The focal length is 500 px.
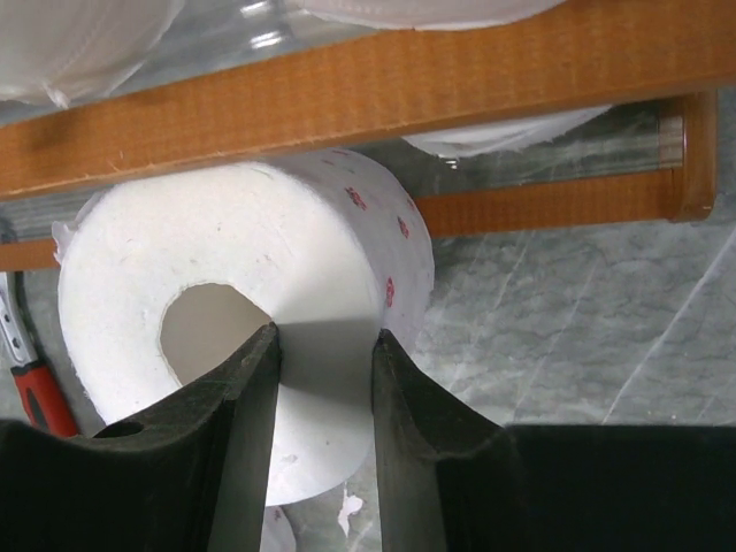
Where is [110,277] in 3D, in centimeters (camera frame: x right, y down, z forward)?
(-7.7, 0.1, 14.4)

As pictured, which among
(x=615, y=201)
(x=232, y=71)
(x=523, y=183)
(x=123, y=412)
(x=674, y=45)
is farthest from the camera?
(x=523, y=183)

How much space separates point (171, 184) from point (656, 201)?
0.611 feet

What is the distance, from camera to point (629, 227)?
0.235m

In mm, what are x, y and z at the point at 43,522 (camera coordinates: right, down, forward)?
(-25, 19, 37)

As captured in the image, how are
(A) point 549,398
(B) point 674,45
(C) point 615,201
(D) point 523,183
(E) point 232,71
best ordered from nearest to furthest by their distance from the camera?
(B) point 674,45 → (E) point 232,71 → (C) point 615,201 → (D) point 523,183 → (A) point 549,398

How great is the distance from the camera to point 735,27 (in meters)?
0.080

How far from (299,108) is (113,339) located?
9.6cm

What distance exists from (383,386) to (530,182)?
6.66 inches

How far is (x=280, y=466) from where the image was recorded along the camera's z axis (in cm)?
15.0

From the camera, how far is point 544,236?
24.7 centimetres

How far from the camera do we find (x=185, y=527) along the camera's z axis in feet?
0.201

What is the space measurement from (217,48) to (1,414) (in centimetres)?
45.7

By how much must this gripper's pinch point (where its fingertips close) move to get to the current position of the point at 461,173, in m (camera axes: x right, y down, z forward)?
(0.059, -0.069, 0.101)

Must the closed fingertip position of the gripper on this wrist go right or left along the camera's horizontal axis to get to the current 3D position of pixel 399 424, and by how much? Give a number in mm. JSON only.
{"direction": "right", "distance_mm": 18}

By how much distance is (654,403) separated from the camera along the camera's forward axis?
0.819 feet

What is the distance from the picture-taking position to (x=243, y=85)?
0.356ft

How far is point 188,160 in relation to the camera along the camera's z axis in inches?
4.57

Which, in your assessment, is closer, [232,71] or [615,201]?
[232,71]

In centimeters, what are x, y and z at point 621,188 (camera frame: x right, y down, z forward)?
(10.5, -3.7, 21.1)

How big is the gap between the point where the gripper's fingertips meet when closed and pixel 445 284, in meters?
0.132

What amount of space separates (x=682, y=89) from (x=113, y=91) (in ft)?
0.404

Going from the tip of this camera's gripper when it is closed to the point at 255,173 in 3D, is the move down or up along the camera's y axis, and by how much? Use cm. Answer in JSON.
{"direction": "up", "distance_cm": 4.5}

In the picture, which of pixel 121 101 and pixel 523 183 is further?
pixel 523 183

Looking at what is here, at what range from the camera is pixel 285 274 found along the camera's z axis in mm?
134

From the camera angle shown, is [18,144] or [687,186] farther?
[687,186]
